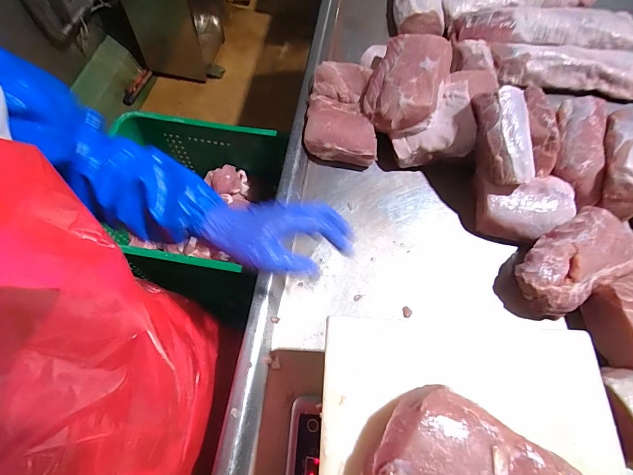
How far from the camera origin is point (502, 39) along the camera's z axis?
738 millimetres

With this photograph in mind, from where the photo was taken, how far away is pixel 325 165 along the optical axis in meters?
0.665

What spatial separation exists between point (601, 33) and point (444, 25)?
331 mm

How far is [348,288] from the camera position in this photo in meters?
0.556

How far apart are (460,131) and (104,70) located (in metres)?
1.736

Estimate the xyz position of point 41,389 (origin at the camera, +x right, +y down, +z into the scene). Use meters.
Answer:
(-0.138, 0.076, 0.170)

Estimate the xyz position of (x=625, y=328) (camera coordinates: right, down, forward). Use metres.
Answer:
(0.427, 0.126, 0.469)

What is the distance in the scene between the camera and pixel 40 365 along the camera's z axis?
0.560ft

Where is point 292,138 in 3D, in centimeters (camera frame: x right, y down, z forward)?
(-4.6, -19.1, 65.2)

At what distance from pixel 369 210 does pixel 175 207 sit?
1.188 feet

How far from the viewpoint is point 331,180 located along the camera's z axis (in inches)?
25.34

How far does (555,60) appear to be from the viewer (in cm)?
69.1

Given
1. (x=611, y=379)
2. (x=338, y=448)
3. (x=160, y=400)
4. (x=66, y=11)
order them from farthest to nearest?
(x=66, y=11) > (x=611, y=379) > (x=338, y=448) > (x=160, y=400)

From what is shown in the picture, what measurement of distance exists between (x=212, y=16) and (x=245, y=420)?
6.635 ft

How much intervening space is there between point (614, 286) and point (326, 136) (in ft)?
1.639

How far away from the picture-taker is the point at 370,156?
0.620m

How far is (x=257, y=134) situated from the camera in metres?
0.788

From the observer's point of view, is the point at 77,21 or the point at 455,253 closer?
the point at 455,253

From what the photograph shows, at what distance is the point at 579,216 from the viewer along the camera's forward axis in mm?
542

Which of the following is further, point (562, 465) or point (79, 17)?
point (79, 17)

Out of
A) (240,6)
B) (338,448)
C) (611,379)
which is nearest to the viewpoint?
(338,448)

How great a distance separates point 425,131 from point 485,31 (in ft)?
1.118

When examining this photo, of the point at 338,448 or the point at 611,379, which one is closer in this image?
the point at 338,448
